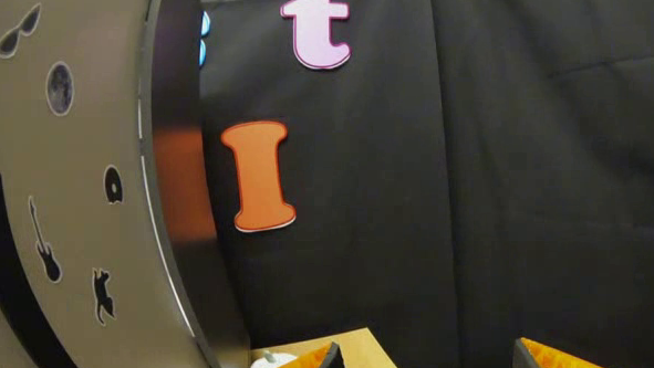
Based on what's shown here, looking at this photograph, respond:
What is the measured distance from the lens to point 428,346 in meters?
1.056

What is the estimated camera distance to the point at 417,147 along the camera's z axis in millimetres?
1007

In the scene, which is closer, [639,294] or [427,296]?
[639,294]

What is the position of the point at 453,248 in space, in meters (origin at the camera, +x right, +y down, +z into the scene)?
(0.392, 0.234, 1.051)

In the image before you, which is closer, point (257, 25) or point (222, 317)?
point (222, 317)

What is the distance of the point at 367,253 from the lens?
99.8 cm

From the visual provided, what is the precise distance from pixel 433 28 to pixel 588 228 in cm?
82.0

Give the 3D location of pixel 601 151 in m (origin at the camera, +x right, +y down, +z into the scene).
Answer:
(0.541, -0.077, 0.551)

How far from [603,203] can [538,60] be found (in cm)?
42.1

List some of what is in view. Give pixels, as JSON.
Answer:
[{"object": "swung-out cabinet door", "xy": [43, 223]}]

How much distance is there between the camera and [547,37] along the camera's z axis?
645 mm

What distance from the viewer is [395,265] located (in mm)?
1013

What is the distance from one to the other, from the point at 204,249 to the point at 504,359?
93.8 centimetres

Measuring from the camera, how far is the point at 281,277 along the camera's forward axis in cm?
96.2

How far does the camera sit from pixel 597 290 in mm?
568

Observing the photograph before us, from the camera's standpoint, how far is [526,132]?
0.762 m

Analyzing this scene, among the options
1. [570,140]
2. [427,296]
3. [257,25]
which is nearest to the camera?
[570,140]
